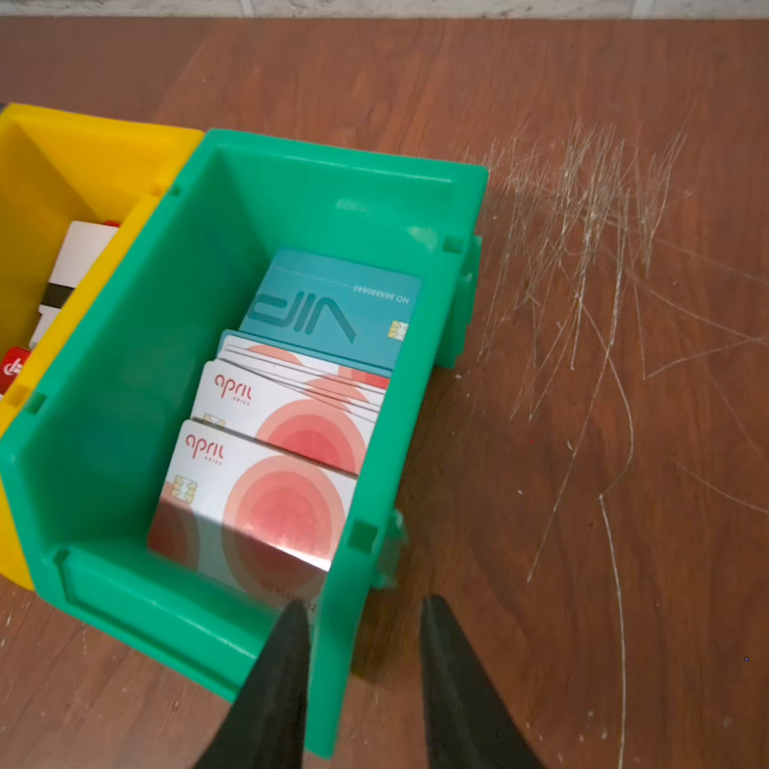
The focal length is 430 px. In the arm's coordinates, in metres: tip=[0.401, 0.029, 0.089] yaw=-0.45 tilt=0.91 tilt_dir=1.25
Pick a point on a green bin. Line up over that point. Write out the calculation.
Green bin: at (259, 196)
Spot straight below the gripper: (370, 618)
Offset right in the picture ≈ -0.050 m
Offset up in the picture ≈ 0.155 m
Picture right, in the arm's axes = (cos(yaw), sin(yaw)) = (cos(-0.45), sin(-0.45)) = (0.900, -0.435)
Picture up, in the arm's axes = (-sin(yaw), cos(yaw)) = (0.435, 0.900)
Move = offset right · picture right + offset up · picture up = -0.050 · (0.900, -0.435) + 0.155 · (0.435, 0.900) = (0.022, 0.161) m
New position = tip + move = (0.401, 0.029) + (0.022, 0.161) = (0.423, 0.190) m
Length of the move = √(0.022² + 0.161²) = 0.162 m
Lined up to begin with (within 0.02 m)? 0.162 ≥ 0.02, so no
